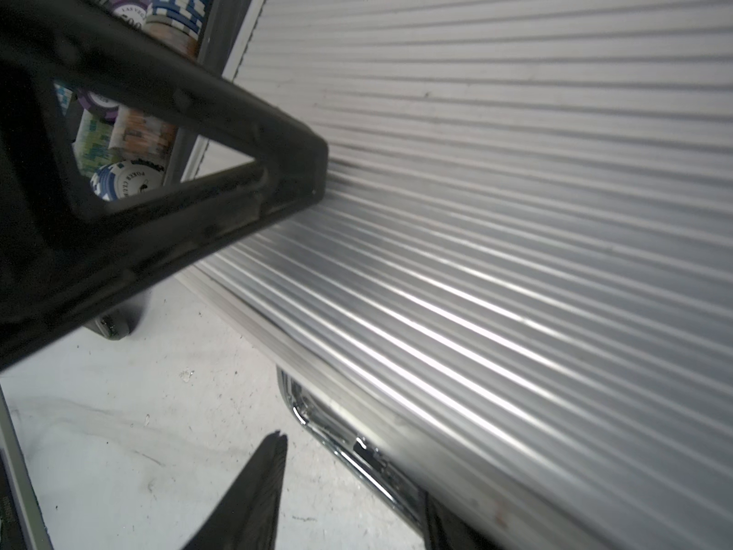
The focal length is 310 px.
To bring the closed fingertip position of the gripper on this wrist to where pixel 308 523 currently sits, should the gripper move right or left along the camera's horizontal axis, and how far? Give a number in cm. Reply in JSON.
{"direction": "left", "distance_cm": 2.2}

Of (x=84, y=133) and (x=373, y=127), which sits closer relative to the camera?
(x=373, y=127)

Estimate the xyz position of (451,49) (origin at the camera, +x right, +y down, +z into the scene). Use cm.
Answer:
(2.1, -5.3, 7.8)

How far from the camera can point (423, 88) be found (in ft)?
0.262

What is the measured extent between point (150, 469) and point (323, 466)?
138 millimetres

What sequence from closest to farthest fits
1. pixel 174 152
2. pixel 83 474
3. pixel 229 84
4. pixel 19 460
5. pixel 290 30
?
pixel 229 84, pixel 290 30, pixel 174 152, pixel 83 474, pixel 19 460

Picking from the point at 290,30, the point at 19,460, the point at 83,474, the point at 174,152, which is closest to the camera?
the point at 290,30

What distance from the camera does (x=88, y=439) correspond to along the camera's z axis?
9.25 inches

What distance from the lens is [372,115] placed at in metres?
0.088

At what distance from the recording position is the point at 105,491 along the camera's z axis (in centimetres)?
21.1

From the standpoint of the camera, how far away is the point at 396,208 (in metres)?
0.084

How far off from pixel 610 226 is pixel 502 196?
22 millimetres

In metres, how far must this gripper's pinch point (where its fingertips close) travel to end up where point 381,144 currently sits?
0.085

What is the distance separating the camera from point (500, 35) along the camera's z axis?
73mm

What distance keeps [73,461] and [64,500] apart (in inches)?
1.03

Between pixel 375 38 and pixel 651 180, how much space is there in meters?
0.079

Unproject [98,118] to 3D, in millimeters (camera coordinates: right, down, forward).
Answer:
(-168, -92, 184)

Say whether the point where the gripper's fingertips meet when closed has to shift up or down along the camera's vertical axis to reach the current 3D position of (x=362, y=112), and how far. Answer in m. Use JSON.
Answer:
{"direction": "up", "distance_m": 0.095}

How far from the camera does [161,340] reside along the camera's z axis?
21.7cm

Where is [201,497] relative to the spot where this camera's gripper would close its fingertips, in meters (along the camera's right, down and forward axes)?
(-0.089, 0.066, 0.073)

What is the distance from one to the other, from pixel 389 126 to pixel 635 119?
53 millimetres

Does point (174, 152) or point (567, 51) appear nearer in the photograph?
point (567, 51)

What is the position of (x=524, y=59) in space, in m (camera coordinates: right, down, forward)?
(0.035, -0.045, 0.070)

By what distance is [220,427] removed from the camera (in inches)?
6.79

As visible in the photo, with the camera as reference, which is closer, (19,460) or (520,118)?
(520,118)

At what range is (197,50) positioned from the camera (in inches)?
6.69

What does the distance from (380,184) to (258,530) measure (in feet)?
0.275
